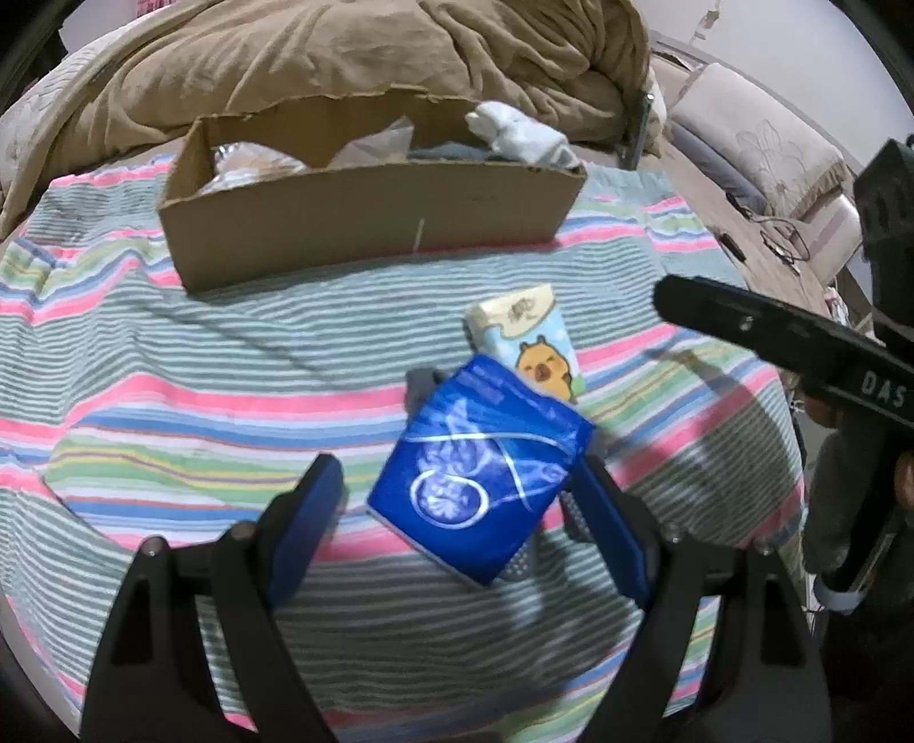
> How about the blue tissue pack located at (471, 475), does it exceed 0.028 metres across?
Yep.
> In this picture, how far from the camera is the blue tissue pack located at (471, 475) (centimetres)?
11.5 centimetres.
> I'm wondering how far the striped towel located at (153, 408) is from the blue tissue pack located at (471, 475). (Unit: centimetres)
13.9 centimetres.
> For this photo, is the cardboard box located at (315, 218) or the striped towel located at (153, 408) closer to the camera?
The striped towel.
